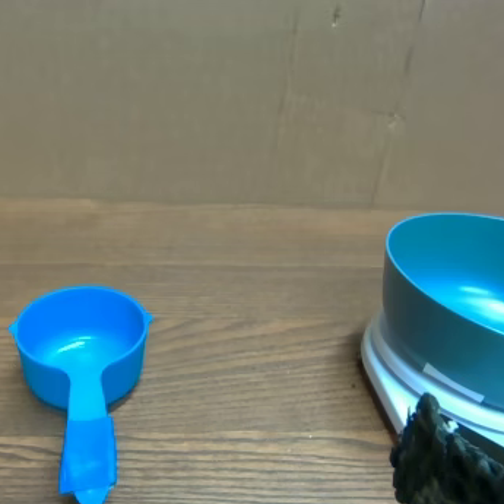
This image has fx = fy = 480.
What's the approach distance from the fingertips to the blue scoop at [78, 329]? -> Estimated 227 mm.
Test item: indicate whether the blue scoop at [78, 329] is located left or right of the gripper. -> Should be left.
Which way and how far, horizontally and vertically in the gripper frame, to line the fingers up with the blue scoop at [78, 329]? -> The gripper should go 80 mm left and 128 mm down.
